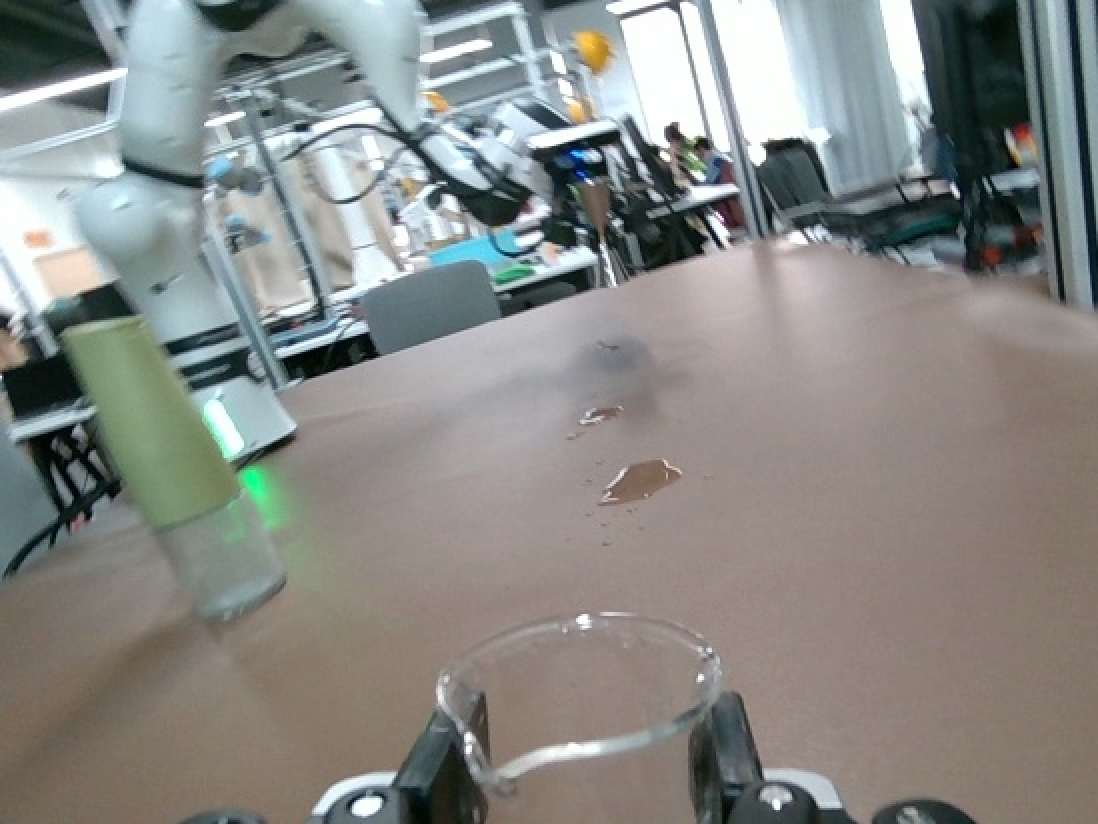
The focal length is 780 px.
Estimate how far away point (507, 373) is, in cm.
119.4
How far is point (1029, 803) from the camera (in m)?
0.259
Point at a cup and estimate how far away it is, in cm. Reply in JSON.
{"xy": [597, 803], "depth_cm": 12.3}
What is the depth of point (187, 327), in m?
1.045
